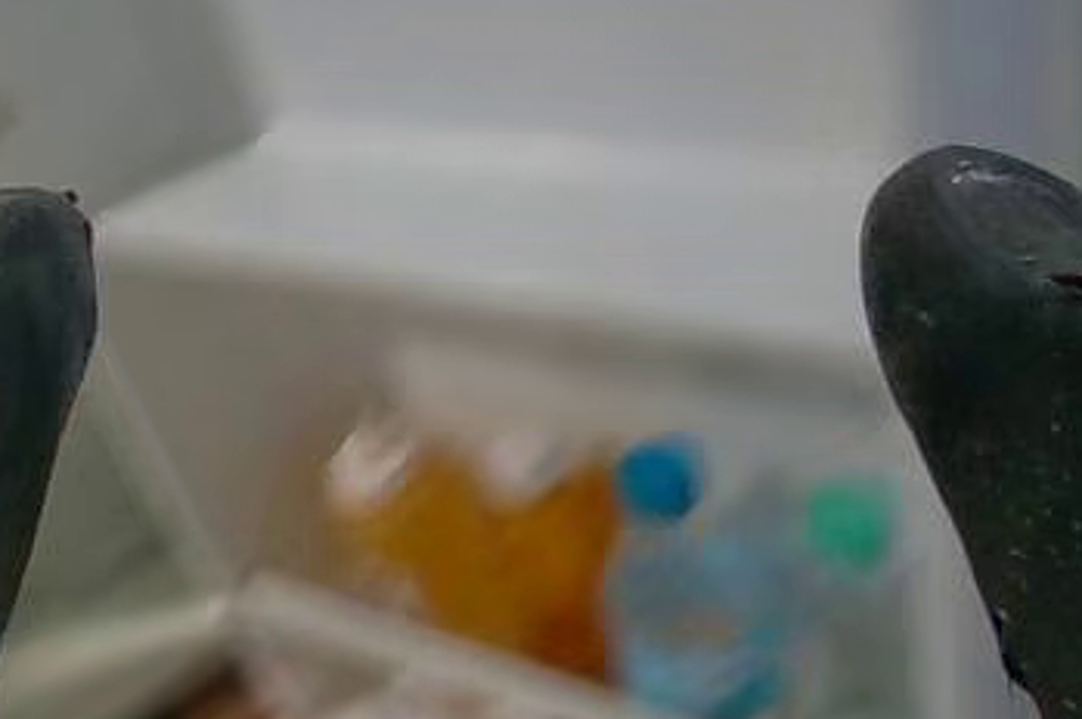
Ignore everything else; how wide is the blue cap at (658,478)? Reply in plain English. Around 3.2 cm across.
